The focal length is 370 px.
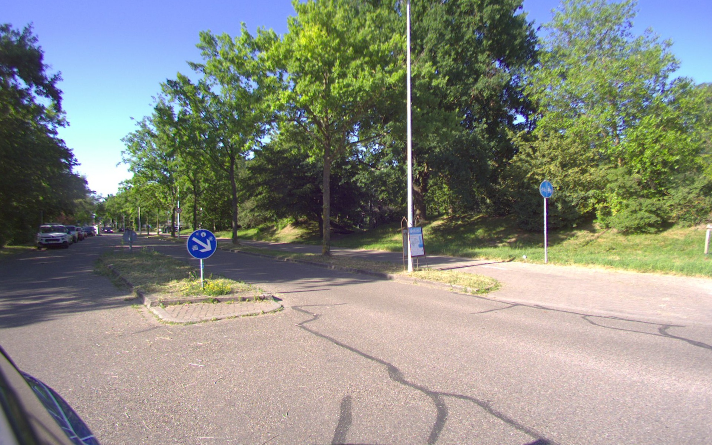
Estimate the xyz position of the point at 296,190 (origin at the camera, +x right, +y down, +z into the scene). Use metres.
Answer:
(-3.72, -2.06, 25.72)

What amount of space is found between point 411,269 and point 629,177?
12.6 meters

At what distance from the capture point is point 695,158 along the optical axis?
648 inches

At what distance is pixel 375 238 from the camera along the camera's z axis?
26365 mm

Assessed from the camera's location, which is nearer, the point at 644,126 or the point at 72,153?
the point at 644,126

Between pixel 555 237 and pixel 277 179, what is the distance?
1834 cm

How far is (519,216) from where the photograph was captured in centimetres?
1999

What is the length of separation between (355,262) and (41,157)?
22616mm

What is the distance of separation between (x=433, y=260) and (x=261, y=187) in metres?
22.3

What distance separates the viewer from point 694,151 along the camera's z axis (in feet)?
62.3

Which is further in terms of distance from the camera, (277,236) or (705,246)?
(277,236)

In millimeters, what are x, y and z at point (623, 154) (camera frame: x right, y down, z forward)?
(14055, -3339, 19081)

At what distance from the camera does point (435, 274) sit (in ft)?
33.2

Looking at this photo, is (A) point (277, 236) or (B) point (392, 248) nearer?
(B) point (392, 248)

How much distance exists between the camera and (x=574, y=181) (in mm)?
19099

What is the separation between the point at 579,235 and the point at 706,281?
32.1 feet

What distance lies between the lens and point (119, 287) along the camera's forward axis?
8660 mm

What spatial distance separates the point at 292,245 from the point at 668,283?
67.4 ft

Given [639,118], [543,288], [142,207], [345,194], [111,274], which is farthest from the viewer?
[142,207]

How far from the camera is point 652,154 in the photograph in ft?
55.2

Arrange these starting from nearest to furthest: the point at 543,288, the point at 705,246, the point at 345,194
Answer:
the point at 543,288
the point at 705,246
the point at 345,194

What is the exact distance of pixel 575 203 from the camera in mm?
19409

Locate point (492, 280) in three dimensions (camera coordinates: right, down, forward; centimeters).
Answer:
(357, 146, 931)
